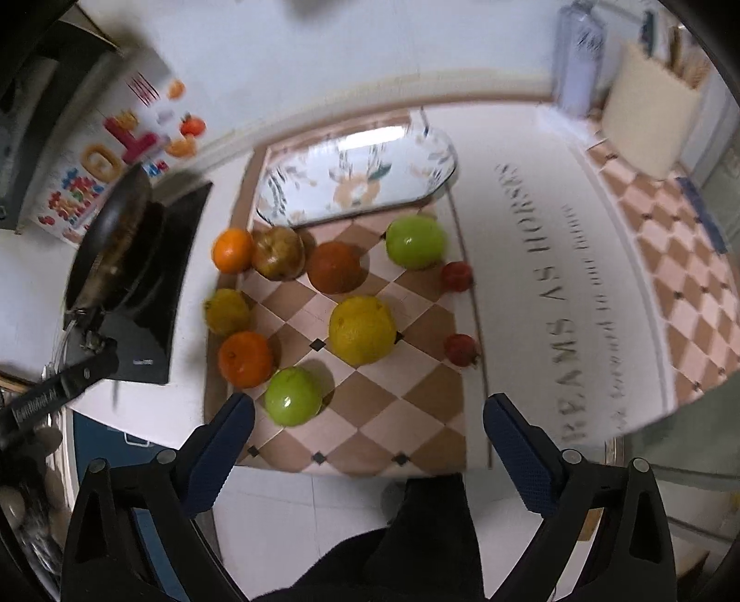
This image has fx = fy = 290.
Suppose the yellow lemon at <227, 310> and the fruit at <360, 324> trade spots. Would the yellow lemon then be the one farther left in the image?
no
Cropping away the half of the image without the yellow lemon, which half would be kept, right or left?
left
